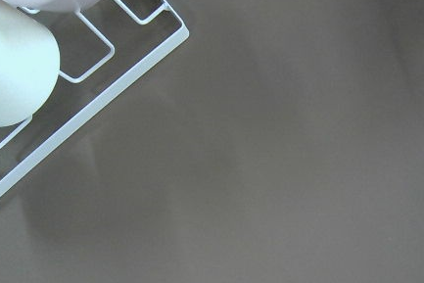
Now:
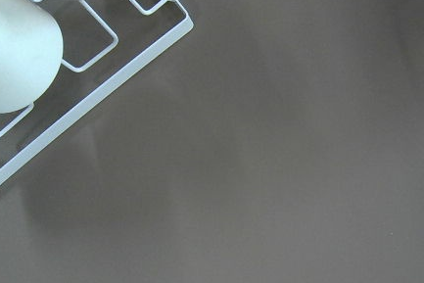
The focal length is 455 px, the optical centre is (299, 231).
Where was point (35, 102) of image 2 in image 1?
[34, 114]
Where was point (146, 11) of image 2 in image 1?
[142, 20]
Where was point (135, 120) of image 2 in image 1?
[133, 130]
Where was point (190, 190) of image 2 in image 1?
[189, 198]
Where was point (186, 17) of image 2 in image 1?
[182, 25]
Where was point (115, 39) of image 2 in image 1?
[111, 49]
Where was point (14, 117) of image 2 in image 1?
[12, 130]
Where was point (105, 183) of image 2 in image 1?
[105, 192]
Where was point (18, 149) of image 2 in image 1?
[18, 160]
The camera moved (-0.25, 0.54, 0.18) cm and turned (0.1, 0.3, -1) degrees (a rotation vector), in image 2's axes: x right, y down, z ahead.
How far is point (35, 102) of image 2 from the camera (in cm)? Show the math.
In image 1: (34, 114)
Lens distortion: small
Corrected for the turn = (34, 114) rotated by (-0.1, -0.3, 1) degrees = (33, 110)
Parallax in y = 110 - 102 = 8 px, too small to triangulate
Depth ~ 38.0 cm
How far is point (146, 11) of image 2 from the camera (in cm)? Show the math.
In image 1: (142, 20)
Lens distortion: small
Corrected for the turn = (142, 20) rotated by (-0.1, -0.3, 1) degrees = (143, 18)
Parallax in y = 18 - 11 = 7 px, too small to triangulate
Depth ~ 36.9 cm
